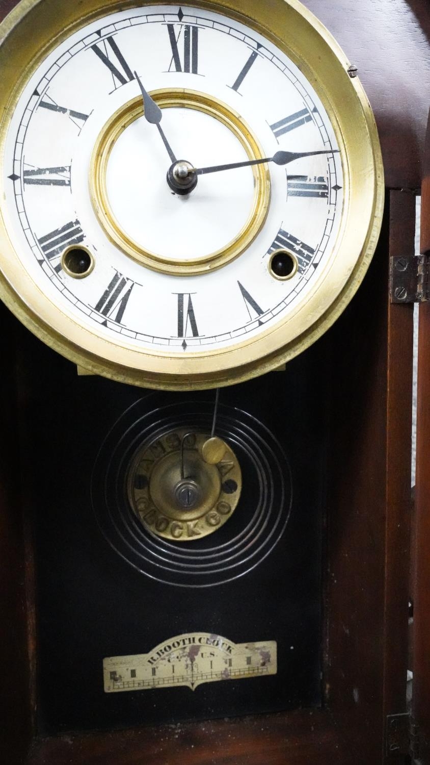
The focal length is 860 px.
The range from the camera to the black minute hand at column 275, row 159 is 370 millimetres.
The real-world distance between the surface at column 207, row 325 and the black minute hand at column 275, row 159 is approximately 77 millimetres.
The distance between the lens and the brass hinge at column 402, row 735 is 397 millimetres.
The distance from the camera to the surface at column 230, row 244 is 372 millimetres.
The estimated depth of the inner brass dial ring at column 237, row 132 from the camera is 374 millimetres.
The distance between the lens and the surface at column 281, row 233 is 377 millimetres.
The surface at column 207, row 325 sits 372 millimetres from the camera.
